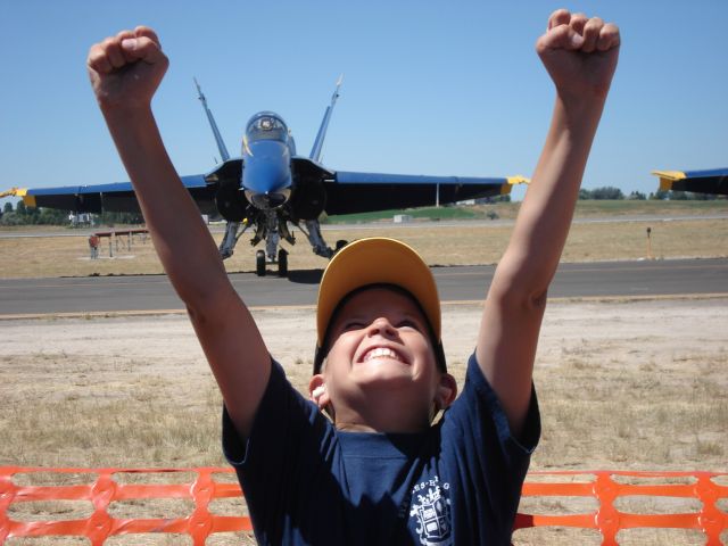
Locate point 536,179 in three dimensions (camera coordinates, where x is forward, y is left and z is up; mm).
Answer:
(1614, -379, 206)

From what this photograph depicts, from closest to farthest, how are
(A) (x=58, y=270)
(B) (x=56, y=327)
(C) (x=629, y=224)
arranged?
(B) (x=56, y=327), (A) (x=58, y=270), (C) (x=629, y=224)

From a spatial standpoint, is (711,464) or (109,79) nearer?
(109,79)

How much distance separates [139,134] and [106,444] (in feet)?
15.6

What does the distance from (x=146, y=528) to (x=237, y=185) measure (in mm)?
17837

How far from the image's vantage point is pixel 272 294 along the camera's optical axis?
16766 mm

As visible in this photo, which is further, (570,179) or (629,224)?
(629,224)

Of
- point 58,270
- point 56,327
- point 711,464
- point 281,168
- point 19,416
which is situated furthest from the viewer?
point 58,270

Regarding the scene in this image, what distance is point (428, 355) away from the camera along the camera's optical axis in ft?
6.19

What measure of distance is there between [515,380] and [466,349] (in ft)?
26.5

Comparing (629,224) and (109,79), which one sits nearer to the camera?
(109,79)

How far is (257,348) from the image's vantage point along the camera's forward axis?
1702mm

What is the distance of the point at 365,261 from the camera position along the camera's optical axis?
2105mm

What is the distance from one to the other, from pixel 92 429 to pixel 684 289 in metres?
13.3

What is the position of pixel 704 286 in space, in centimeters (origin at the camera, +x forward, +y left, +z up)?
(1631, -757, -29)

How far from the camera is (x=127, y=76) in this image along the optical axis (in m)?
1.45

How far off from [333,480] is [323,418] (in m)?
0.21

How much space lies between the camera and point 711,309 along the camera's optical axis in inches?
499

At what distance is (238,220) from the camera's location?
21219 mm

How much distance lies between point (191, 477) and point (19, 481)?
1.24 meters

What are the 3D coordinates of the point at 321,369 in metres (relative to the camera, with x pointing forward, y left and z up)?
(2.22, 0.13, -0.29)

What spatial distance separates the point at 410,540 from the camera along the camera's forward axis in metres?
1.62

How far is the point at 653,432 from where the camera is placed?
5.79 m
